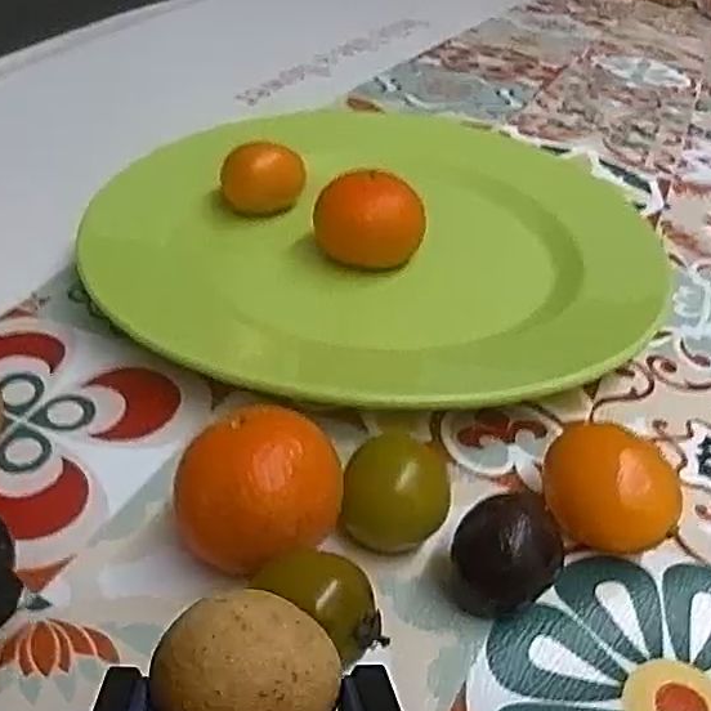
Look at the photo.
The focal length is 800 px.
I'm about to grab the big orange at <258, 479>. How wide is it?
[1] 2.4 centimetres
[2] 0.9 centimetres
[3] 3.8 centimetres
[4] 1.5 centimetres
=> 3
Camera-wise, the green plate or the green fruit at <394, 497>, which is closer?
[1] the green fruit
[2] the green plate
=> 1
